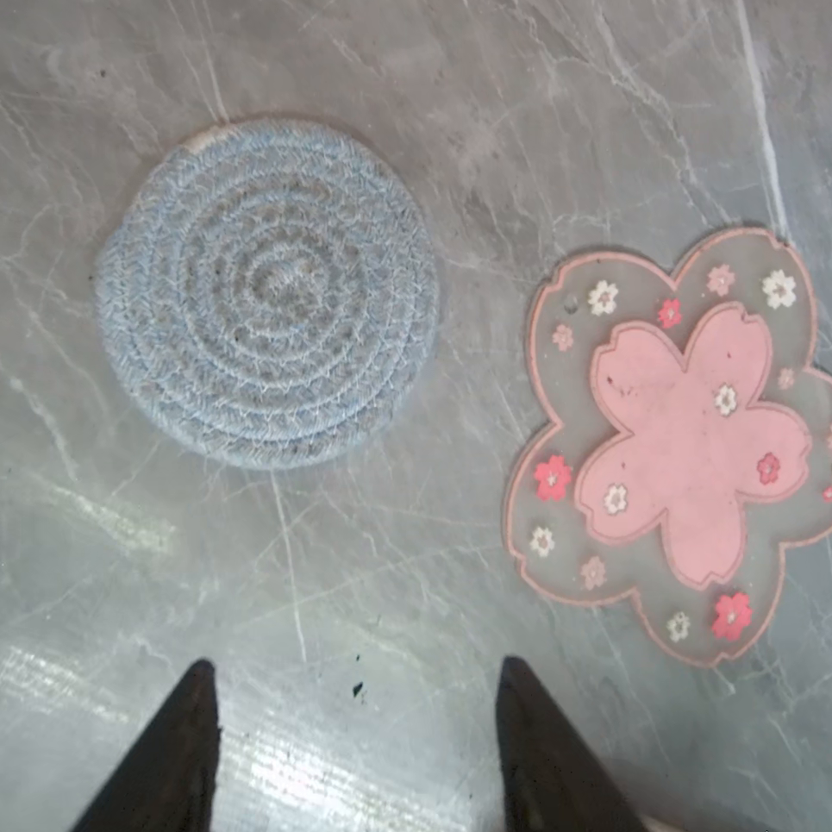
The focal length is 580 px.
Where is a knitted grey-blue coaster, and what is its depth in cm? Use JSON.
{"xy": [267, 266], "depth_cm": 18.9}
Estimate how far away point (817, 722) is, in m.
0.23
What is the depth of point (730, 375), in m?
0.22
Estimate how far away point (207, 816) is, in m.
0.09
